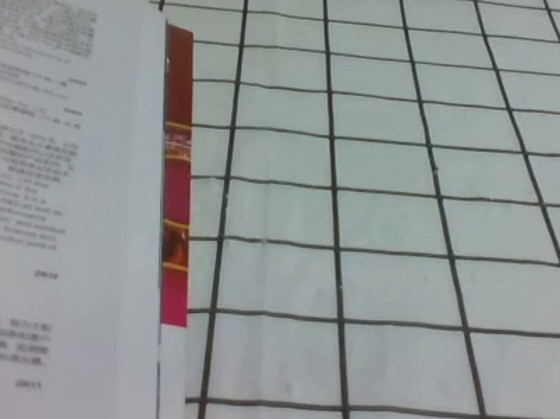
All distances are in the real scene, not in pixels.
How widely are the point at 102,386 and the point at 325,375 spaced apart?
78 mm

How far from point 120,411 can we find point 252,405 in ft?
0.146

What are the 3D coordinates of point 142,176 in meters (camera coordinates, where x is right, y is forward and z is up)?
(-0.059, 0.371, 0.015)

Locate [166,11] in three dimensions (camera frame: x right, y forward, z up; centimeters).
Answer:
(-6.6, 49.4, 11.5)

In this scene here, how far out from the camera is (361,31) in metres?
0.502

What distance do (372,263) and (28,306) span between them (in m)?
0.136

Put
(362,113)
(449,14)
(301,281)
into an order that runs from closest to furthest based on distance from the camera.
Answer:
(301,281), (362,113), (449,14)

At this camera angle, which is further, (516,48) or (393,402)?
(516,48)

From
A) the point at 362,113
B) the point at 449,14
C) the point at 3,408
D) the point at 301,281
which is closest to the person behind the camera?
the point at 3,408

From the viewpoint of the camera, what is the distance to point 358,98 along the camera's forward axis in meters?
0.447

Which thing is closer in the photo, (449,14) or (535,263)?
(535,263)

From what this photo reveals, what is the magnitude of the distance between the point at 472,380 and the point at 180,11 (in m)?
0.287

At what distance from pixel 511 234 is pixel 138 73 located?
0.661 feet

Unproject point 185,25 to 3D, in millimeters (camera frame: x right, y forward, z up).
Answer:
(-53, 484, 105)

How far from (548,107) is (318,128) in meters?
0.135

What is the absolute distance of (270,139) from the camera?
41.0cm

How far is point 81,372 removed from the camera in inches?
11.38

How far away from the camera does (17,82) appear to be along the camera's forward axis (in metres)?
0.409

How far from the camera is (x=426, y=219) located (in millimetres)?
378

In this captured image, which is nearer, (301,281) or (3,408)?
(3,408)

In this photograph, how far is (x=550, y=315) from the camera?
340mm

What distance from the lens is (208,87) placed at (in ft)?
1.442

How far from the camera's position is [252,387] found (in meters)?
0.299
